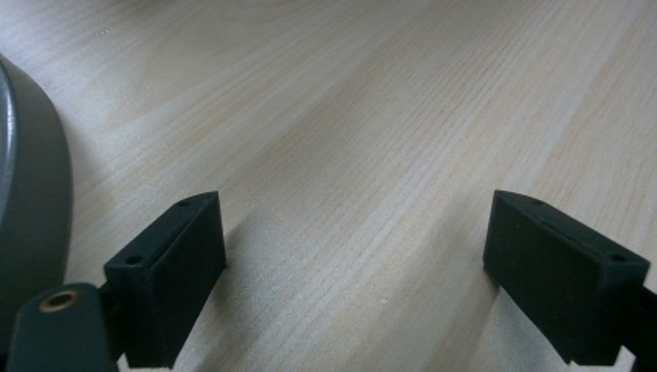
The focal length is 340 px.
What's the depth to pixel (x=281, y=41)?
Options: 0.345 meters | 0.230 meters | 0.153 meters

0.153 meters

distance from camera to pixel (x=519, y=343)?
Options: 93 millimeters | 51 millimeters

93 millimeters

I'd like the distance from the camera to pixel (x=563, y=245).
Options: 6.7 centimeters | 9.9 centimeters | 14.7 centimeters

6.7 centimeters

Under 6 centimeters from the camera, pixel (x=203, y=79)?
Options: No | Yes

No

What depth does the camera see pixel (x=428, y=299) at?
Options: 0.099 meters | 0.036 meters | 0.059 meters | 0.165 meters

0.099 meters

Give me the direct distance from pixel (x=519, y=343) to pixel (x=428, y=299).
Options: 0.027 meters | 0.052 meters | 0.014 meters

0.027 meters

